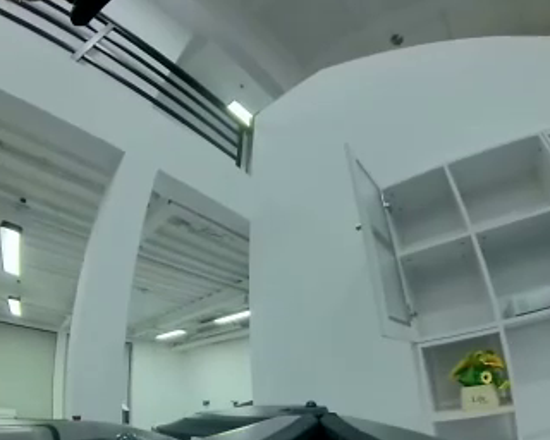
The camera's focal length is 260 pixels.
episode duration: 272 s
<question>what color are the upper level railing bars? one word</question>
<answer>Black</answer>
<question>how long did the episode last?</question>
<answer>272 s</answer>
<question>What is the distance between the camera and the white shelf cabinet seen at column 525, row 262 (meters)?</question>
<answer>0.73 m.</answer>
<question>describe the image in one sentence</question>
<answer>A tilted, upward view of a white room with a shelf cabinet whose door is open, a potted plant with yellow flowers on a shelf, and a railing overhead.</answer>
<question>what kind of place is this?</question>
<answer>It's an indoor space with white walls and an upper level.</answer>
